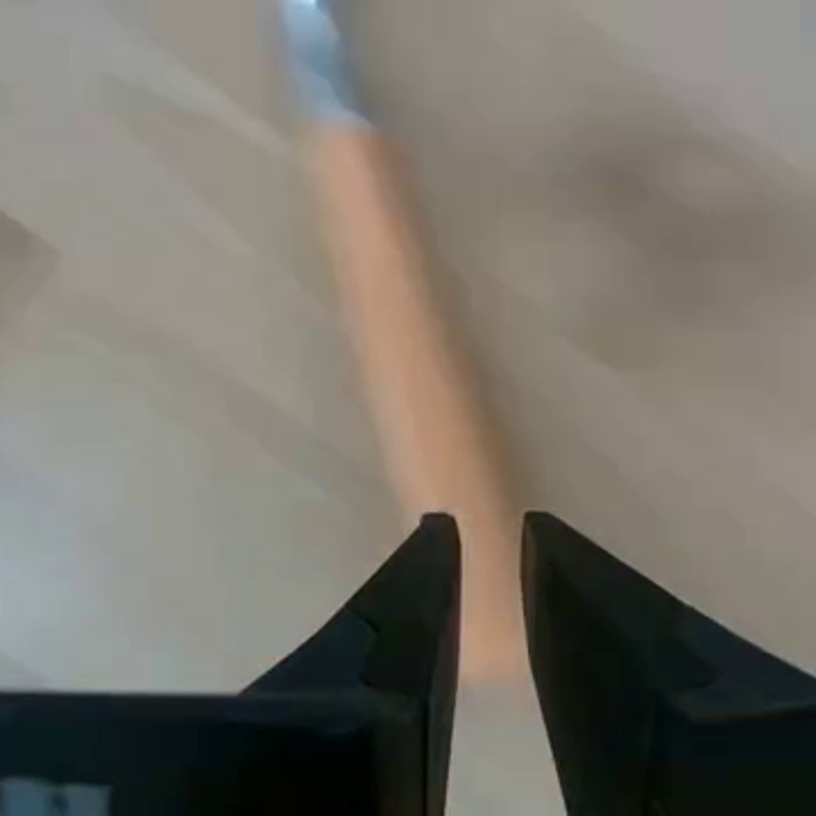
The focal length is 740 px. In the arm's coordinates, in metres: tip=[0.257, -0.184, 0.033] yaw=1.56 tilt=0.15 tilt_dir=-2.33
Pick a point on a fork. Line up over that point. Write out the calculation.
Fork: at (400, 409)
Spot straight below the gripper: (480, 456)
Offset right in the picture ≈ -0.017 m
Offset up in the picture ≈ 0.009 m
Picture right, in the arm's axes = (cos(yaw), sin(yaw)) = (cos(1.56), sin(1.56)) = (0.011, 1.000)
Picture up, in the arm's axes = (-sin(yaw), cos(yaw)) = (-1.000, 0.011)
Move = offset right · picture right + offset up · picture up = -0.017 · (0.011, 1.000) + 0.009 · (-1.000, 0.011) = (-0.009, -0.017) m
New position = tip + move = (0.257, -0.184) + (-0.009, -0.017) = (0.248, -0.201) m
Length of the move = √((-0.009)² + (-0.017)²) = 0.019 m
Lined up before the move (within 0.02 m)? 0.019 < 0.02, so yes
